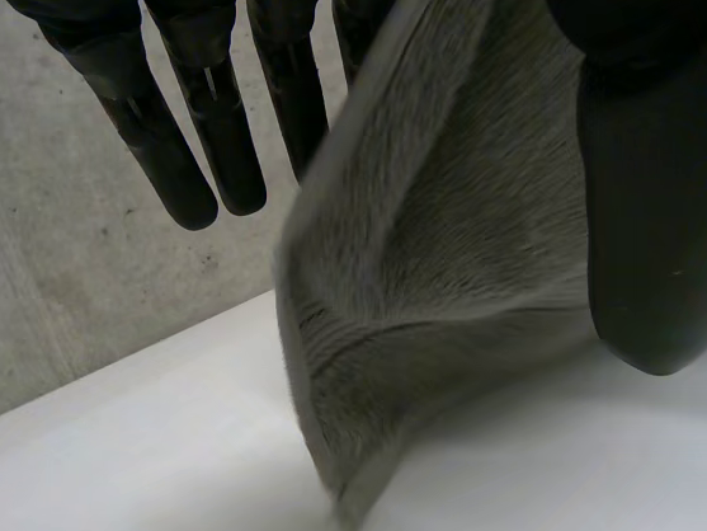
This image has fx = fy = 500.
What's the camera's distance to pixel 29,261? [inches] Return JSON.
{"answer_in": 22.0}
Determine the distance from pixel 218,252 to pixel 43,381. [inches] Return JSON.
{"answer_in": 10.3}
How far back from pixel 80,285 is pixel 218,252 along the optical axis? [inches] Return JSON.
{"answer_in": 4.5}
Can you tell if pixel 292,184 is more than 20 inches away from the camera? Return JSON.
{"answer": true}
